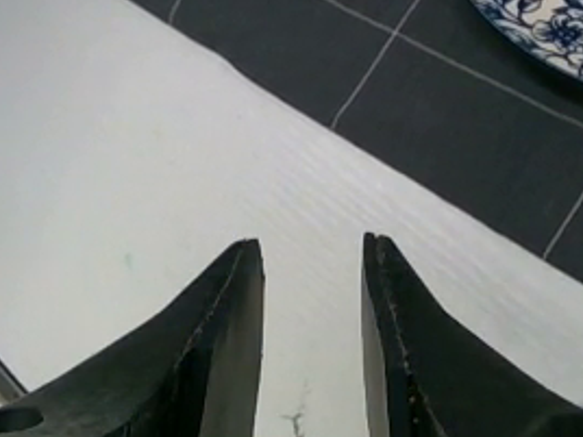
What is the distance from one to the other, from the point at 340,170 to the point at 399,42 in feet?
0.182

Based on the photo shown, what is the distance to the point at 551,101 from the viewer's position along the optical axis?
0.300 m

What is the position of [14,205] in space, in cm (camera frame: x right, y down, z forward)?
(-13.0, -0.7, 41.3)

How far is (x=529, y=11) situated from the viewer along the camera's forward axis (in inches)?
11.59

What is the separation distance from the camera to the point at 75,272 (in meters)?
0.390

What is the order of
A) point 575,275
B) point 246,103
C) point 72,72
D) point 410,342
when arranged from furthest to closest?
point 72,72 > point 246,103 > point 575,275 > point 410,342

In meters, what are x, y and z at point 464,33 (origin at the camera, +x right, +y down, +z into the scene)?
(0.066, -0.070, 0.320)

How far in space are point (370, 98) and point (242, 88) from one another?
0.197 ft

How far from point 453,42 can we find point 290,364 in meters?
0.138

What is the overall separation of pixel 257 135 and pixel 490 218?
0.105m

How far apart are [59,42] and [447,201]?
21.2 cm

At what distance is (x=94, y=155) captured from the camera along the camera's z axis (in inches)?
15.57

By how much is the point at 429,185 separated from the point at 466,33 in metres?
0.060

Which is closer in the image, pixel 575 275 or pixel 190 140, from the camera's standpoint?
pixel 575 275

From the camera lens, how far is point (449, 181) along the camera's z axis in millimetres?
315

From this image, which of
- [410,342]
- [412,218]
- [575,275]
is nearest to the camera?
[410,342]

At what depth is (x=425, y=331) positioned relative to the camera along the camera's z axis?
0.330ft

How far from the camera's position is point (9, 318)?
0.403 meters

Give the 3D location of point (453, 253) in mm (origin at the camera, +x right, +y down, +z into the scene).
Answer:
(59, 12, 311)

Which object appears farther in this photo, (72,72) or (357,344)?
(72,72)

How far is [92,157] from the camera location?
396 mm

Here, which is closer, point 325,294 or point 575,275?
point 575,275

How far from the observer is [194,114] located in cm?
37.3
